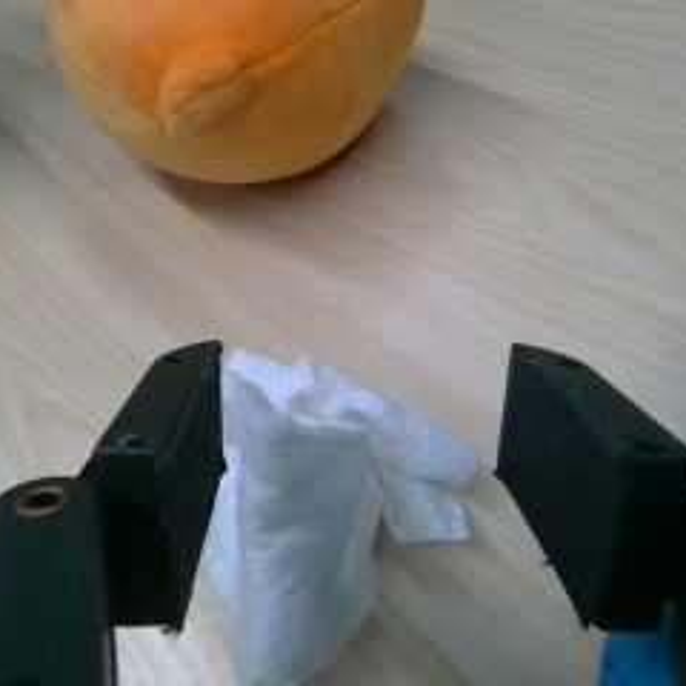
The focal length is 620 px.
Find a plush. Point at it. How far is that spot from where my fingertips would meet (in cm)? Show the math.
Where the fingertips would meet: pixel (351, 379), depth ≈ 11.2 cm
Plush: pixel (238, 87), depth ≈ 18.8 cm
Forward = object depth − fingertip depth = 18.8 − 11.2 = 7.6 cm
Right of the fingertips ≈ -2.8 cm
Down from the fingertips ≈ -8.4 cm
Straight-line distance = √(forward² + right² + down²) = √(7.6² + (-2.8)² + (-8.4)²) = 11.7 cm
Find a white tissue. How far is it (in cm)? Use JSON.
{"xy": [338, 461], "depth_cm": 12.8}
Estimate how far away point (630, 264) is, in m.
0.20
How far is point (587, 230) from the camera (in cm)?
20.7
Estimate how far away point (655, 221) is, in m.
0.20
